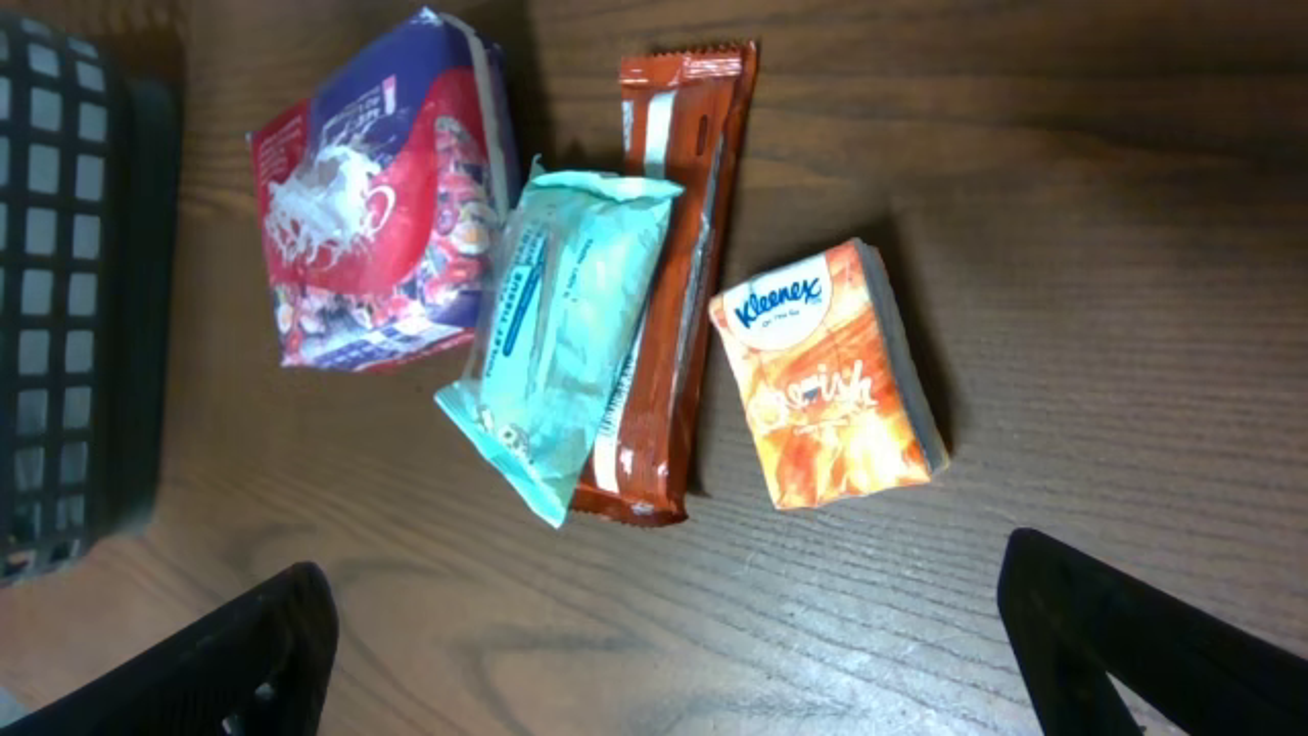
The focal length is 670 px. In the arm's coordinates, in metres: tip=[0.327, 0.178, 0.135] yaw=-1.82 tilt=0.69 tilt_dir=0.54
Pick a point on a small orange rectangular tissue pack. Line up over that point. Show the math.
Small orange rectangular tissue pack: pixel (838, 411)
Going straight down, the gripper lands at: (854, 496)
Error right in the image ≈ -0.003 m
Error up in the image ≈ 0.025 m
Image right, in the arm's axes = (cos(yaw), sin(yaw)) = (cos(-1.82), sin(-1.82)) = (-0.247, -0.969)
Image up, in the arm's axes = (-sin(yaw), cos(yaw)) = (0.969, -0.247)
Move = error right × image right + error up × image up = -0.003 × (-0.247, -0.969) + 0.025 × (0.969, -0.247) = (0.025, -0.003) m
Goal = tip + move = (0.327, 0.178) + (0.025, -0.003) = (0.352, 0.175) m
Distance to move = √(0.025² + (-0.003)²) = 0.025 m
Lined up already (within 0.02 m)? 0.025 ≥ 0.02, so no
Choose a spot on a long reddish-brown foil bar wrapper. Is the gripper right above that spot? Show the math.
Long reddish-brown foil bar wrapper: pixel (687, 90)
Going straight down, the gripper lands at: (854, 496)
Error right in the image ≈ -0.059 m
Error up in the image ≈ 0.139 m
Image right, in the arm's axes = (cos(yaw), sin(yaw)) = (cos(-1.82), sin(-1.82)) = (-0.247, -0.969)
Image up, in the arm's axes = (-sin(yaw), cos(yaw)) = (0.969, -0.247)
Move = error right × image right + error up × image up = -0.059 × (-0.247, -0.969) + 0.139 × (0.969, -0.247) = (0.149, 0.023) m
Goal = tip + move = (0.327, 0.178) + (0.149, 0.023) = (0.476, 0.201) m
Distance to move = √(0.149² + 0.023²) = 0.151 m
Lined up (within 0.02 m)? 0.151 ≥ 0.02, so no
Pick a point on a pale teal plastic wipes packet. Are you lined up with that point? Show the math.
Pale teal plastic wipes packet: pixel (579, 248)
Going straight down, the gripper lands at: (854, 496)
Error right in the image ≈ -0.085 m
Error up in the image ≈ 0.078 m
Image right, in the arm's axes = (cos(yaw), sin(yaw)) = (cos(-1.82), sin(-1.82)) = (-0.247, -0.969)
Image up, in the arm's axes = (-sin(yaw), cos(yaw)) = (0.969, -0.247)
Move = error right × image right + error up × image up = -0.085 × (-0.247, -0.969) + 0.078 × (0.969, -0.247) = (0.097, 0.063) m
Goal = tip + move = (0.327, 0.178) + (0.097, 0.063) = (0.424, 0.241) m
Distance to move = √(0.097² + 0.063²) = 0.116 m
Lined up (within 0.02 m)? 0.116 ≥ 0.02, so no
